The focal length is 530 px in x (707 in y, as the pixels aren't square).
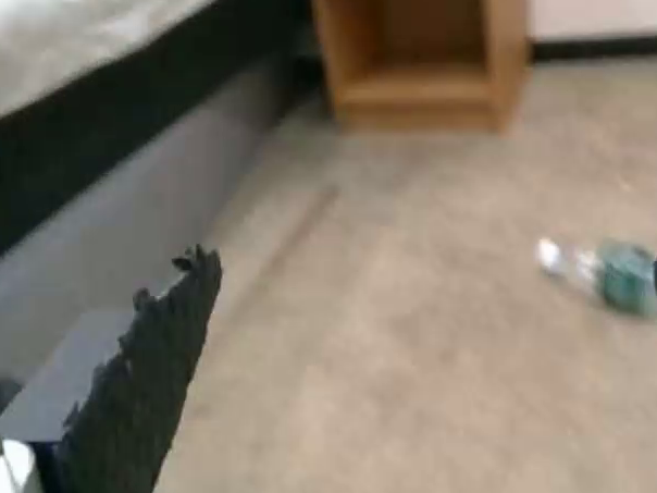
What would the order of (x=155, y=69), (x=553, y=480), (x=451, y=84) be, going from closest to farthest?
1. (x=553, y=480)
2. (x=155, y=69)
3. (x=451, y=84)

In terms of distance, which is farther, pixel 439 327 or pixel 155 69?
pixel 155 69

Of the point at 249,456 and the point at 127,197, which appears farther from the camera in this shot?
the point at 127,197

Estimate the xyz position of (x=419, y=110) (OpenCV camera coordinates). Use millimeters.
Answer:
(202, -222, 1152)

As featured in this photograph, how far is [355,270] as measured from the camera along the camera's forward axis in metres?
0.86

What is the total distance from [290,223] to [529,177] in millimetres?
444

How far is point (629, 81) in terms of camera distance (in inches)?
42.91

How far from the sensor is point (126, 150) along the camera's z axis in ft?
2.93

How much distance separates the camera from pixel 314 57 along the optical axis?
62.59 inches

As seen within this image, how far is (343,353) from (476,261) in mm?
234

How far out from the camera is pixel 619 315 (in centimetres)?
63.3

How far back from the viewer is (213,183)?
1.10m

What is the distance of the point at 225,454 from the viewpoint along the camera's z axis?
0.65 meters

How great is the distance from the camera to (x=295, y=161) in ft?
3.98

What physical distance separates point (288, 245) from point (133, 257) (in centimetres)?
25.2

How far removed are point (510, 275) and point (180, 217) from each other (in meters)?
0.59

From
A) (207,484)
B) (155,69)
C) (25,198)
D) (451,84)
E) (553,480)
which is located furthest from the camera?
(451,84)

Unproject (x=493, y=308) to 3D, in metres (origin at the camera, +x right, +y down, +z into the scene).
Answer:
(0.228, 0.064, 0.705)

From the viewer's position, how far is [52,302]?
2.493ft

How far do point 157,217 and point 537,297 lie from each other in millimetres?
623

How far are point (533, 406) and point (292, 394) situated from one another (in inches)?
11.97

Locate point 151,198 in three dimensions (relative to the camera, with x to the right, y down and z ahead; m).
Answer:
(-0.287, -0.058, 0.921)

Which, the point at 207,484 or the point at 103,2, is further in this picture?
the point at 103,2
